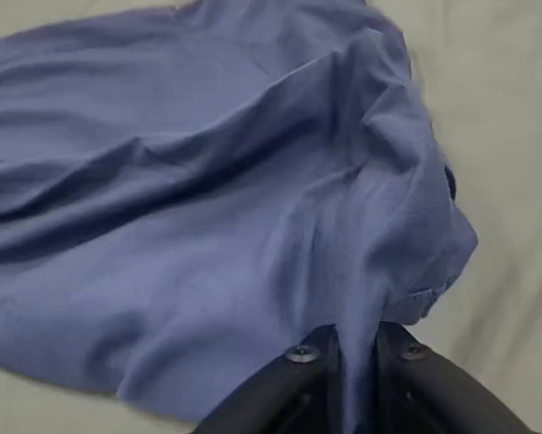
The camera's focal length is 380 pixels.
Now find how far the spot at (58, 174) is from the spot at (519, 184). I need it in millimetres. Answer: ~274 millimetres.
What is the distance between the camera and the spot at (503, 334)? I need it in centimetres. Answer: ~15.4 centimetres.
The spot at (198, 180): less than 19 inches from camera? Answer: Yes.
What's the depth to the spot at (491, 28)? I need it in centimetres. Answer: ~25.1 centimetres.
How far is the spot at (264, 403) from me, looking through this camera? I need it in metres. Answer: ~0.074 metres.
